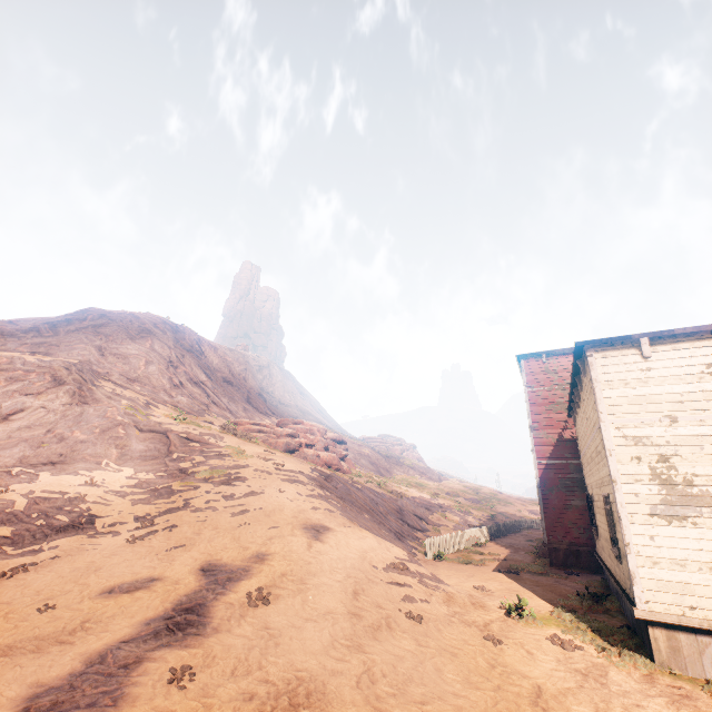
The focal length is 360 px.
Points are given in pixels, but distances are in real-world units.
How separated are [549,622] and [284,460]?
15.0 m

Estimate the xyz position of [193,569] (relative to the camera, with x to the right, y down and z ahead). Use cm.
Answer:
(-436, 569, 952)

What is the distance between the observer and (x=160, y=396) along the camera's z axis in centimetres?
3094

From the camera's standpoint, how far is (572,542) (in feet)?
57.3

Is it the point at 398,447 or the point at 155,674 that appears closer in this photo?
the point at 155,674

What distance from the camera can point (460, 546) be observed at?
2166cm

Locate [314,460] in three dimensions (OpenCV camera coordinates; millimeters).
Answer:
(-3605, 8989, 30766)

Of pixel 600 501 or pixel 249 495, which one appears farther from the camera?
pixel 249 495

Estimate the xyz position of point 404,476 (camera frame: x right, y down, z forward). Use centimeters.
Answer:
(773, 1927, 5684)

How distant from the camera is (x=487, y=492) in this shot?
57750 mm

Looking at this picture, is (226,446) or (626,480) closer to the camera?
(626,480)

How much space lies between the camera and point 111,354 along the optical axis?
33906 millimetres

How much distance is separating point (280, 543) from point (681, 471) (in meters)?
10.8

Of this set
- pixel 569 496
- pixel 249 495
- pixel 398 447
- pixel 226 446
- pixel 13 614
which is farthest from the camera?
pixel 398 447

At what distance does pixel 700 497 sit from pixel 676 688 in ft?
11.8

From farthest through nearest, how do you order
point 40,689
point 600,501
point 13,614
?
point 600,501
point 13,614
point 40,689

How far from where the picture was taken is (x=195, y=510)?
1352 cm

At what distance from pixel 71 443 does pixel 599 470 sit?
74.2 ft

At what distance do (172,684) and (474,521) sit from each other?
34482 mm

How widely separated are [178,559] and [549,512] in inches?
678

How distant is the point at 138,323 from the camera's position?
41469mm

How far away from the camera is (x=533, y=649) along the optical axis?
798cm

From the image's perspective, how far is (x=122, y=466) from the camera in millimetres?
17109
